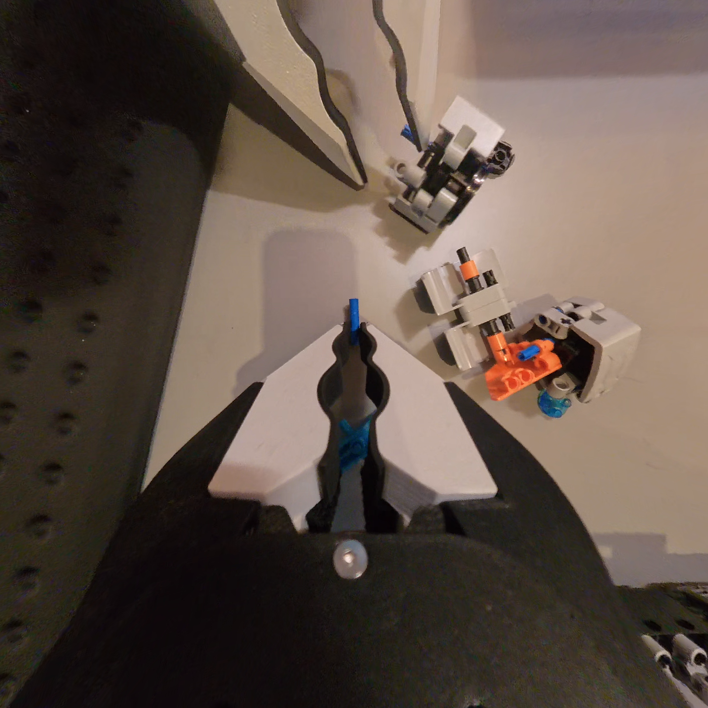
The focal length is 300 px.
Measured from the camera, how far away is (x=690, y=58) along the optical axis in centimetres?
17.6

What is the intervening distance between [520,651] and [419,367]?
7.1 cm

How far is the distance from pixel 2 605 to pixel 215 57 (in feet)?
0.848

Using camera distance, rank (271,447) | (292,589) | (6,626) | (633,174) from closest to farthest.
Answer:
(292,589)
(271,447)
(6,626)
(633,174)

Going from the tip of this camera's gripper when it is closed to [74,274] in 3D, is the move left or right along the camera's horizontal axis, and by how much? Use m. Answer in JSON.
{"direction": "left", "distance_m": 0.121}

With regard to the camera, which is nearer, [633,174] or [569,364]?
[569,364]

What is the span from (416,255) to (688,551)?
227 mm

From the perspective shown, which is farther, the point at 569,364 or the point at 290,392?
the point at 569,364

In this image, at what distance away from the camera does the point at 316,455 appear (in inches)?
2.80

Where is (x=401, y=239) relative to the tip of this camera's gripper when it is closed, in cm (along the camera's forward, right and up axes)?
(0.9, 2.5, 4.7)

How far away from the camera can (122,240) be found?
13.1 centimetres

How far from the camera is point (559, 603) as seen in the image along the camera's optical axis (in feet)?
0.147

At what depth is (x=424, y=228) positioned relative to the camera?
15.7 centimetres

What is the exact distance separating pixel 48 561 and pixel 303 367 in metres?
0.139

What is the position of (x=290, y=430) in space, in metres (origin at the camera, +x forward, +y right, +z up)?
(0.078, -0.017, -0.020)

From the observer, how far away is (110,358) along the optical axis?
12.9 cm

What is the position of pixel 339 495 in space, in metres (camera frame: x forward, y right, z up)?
(0.155, -0.007, -0.074)

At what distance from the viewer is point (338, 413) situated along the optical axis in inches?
6.16

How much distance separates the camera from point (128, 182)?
0.131 metres

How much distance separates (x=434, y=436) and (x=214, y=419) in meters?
0.059

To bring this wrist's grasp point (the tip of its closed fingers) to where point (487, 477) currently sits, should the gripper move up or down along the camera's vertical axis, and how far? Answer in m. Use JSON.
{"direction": "down", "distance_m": 0.043}

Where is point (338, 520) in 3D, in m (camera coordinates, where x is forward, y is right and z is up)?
(0.154, -0.008, -0.087)

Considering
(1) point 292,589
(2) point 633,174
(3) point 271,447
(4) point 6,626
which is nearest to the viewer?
(1) point 292,589

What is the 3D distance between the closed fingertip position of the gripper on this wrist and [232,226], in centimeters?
8.1

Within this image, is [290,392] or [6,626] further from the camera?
[6,626]

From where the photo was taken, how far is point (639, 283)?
6.72 inches

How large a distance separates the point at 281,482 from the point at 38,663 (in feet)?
0.537
